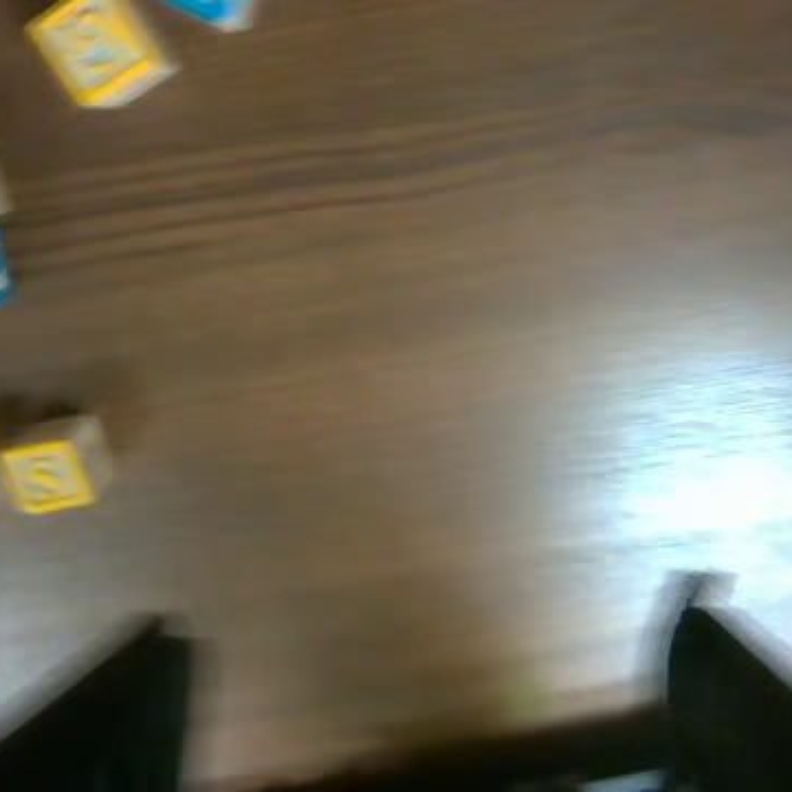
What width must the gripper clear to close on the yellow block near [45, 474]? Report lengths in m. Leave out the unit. 0.033
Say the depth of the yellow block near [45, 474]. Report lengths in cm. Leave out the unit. 29.9
